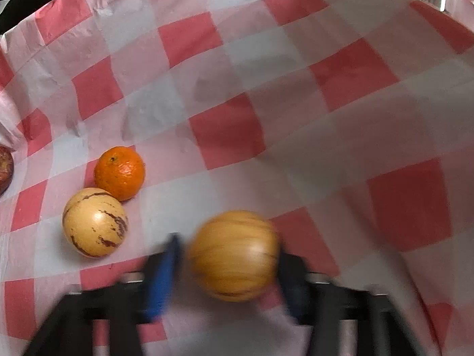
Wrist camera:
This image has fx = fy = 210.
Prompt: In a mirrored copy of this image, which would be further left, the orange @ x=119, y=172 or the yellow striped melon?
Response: The yellow striped melon.

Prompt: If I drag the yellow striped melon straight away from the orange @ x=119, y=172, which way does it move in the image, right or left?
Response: Right.

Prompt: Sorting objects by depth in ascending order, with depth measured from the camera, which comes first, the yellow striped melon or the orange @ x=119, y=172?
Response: The yellow striped melon.

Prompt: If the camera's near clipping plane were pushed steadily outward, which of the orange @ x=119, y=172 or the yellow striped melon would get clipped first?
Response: The yellow striped melon.

